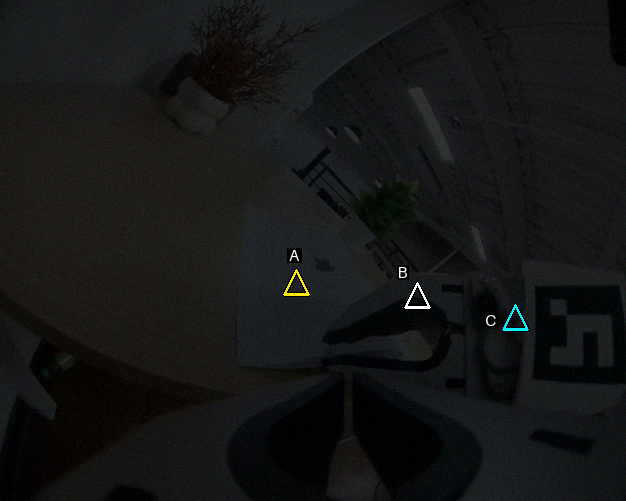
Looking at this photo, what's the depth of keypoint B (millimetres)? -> 132 mm
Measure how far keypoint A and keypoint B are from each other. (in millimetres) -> 134 mm
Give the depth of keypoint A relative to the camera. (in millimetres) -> 226 mm
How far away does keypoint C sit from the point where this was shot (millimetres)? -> 73 mm
